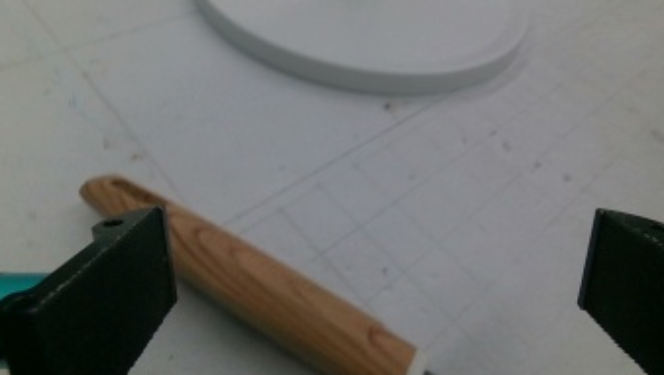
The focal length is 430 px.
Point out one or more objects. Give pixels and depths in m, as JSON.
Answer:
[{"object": "handle", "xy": [252, 283], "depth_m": 0.121}]

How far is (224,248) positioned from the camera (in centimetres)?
12.7

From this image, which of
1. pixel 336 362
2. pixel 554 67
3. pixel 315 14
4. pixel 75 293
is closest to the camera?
pixel 75 293

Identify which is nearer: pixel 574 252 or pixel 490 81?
pixel 574 252

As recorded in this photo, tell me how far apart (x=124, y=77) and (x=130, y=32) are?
3.6cm

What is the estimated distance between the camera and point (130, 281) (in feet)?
0.248

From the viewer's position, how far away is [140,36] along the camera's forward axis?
215 mm

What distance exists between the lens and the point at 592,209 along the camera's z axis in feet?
0.605

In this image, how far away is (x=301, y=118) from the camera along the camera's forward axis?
0.635 ft

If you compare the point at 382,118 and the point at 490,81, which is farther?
the point at 490,81

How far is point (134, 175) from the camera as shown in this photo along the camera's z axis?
16.1 cm

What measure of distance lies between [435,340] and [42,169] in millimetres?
153

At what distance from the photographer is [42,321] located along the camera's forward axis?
56 millimetres

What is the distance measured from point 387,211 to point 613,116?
15.2 cm

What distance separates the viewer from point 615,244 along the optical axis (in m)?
0.085

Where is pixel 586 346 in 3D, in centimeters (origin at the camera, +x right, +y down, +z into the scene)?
(8.7, 5.5, 14.3)

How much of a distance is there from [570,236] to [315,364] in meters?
0.120

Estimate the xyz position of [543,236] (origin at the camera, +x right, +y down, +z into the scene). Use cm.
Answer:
(8.5, 2.0, 17.1)
